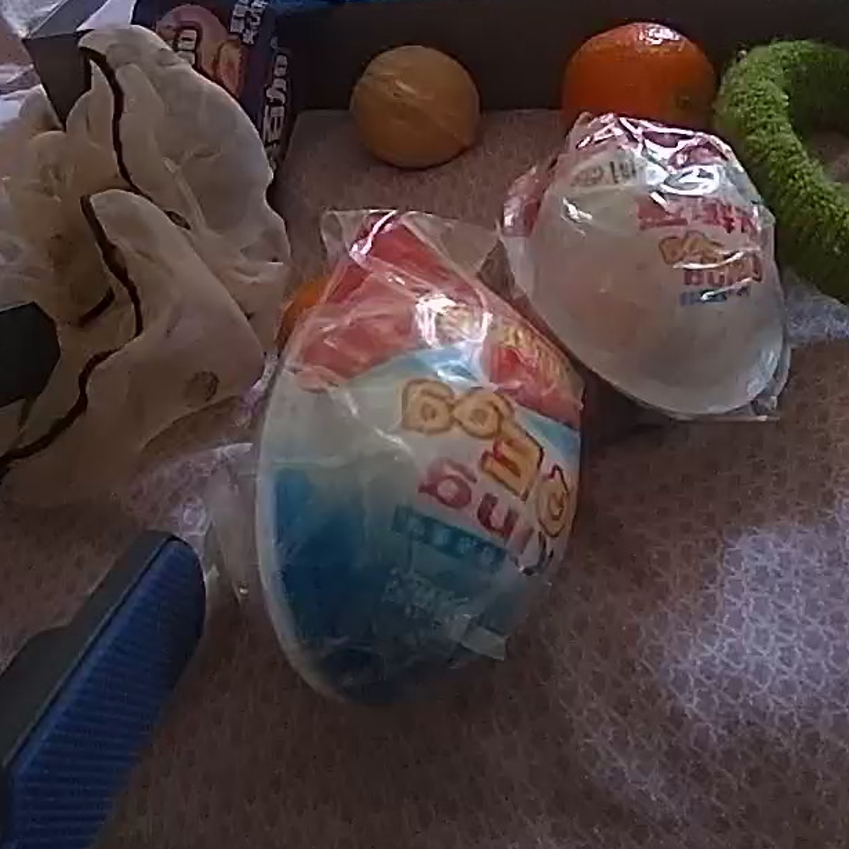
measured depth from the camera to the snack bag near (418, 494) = 10.4 centimeters
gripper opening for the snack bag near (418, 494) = 4.6 centimeters
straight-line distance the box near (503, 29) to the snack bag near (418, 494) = 15.1 centimeters
